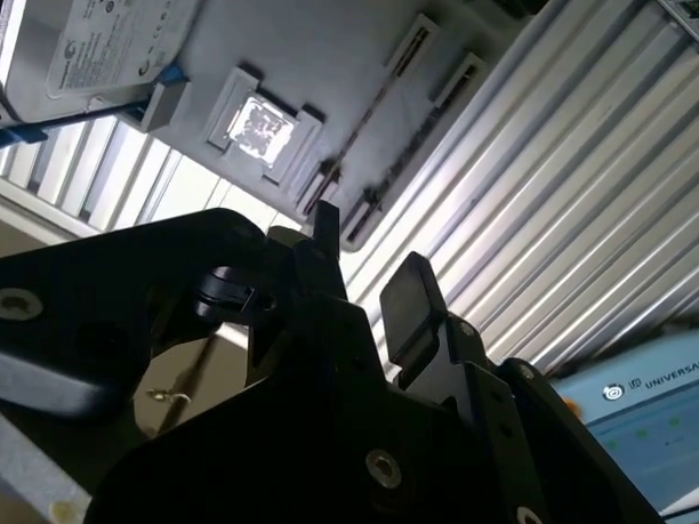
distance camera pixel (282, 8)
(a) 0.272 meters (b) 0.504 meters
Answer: a
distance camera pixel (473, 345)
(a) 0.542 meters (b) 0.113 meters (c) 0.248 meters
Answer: b
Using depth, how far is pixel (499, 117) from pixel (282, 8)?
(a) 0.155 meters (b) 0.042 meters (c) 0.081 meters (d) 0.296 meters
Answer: a
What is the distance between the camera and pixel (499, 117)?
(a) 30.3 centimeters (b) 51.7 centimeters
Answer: a
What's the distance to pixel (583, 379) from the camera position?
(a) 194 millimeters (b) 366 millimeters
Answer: b
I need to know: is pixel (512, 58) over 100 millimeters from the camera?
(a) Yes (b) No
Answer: a
